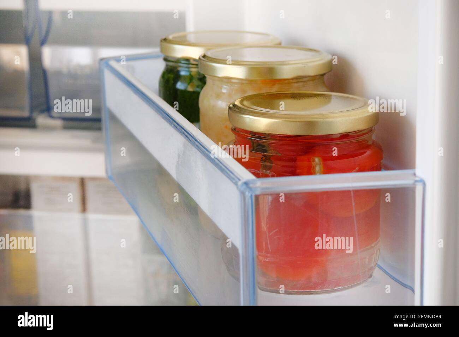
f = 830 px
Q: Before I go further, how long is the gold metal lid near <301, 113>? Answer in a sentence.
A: It's 83 mm long.
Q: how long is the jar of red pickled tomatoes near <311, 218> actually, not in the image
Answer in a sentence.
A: I make the jar of red pickled tomatoes near <311, 218> about 109 mm.
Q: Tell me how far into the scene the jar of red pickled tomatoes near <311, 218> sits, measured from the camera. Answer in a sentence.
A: The camera is 427 mm from the jar of red pickled tomatoes near <311, 218>.
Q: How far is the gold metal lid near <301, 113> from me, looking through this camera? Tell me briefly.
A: Roughly 463 mm from the viewpoint.
